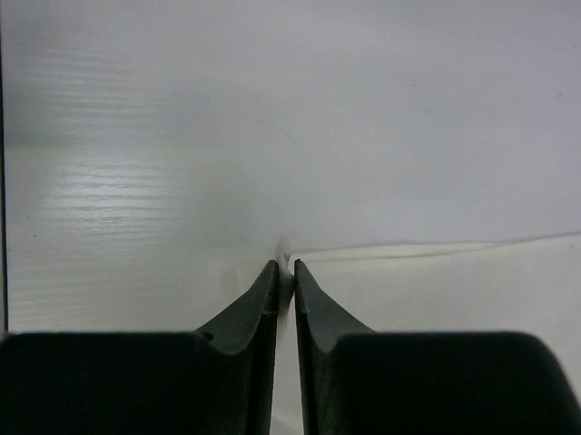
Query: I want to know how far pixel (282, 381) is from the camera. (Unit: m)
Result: Its depth is about 0.210m.
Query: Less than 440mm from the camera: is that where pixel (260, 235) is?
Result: yep
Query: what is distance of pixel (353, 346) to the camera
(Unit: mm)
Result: 34mm, roughly.
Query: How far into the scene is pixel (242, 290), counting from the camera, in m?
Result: The depth is 0.209m.
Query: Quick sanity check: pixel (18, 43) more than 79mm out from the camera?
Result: yep
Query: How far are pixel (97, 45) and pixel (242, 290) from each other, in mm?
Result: Somewhere around 160mm.
